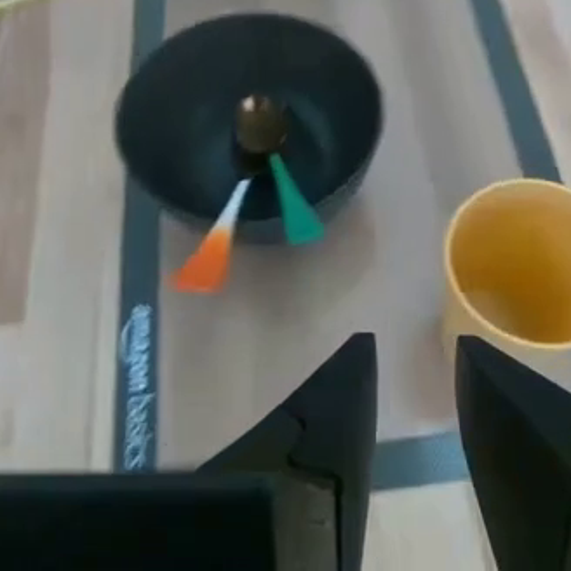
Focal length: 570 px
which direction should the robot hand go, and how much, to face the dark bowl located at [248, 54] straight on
8.5 centimetres to the left, 5.3 centimetres up

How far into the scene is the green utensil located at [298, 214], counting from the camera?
~27.3 centimetres

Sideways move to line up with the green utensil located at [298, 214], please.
4.3 centimetres to the left

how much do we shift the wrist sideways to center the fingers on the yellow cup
7.5 centimetres to the right

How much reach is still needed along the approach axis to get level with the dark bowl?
~28.2 centimetres

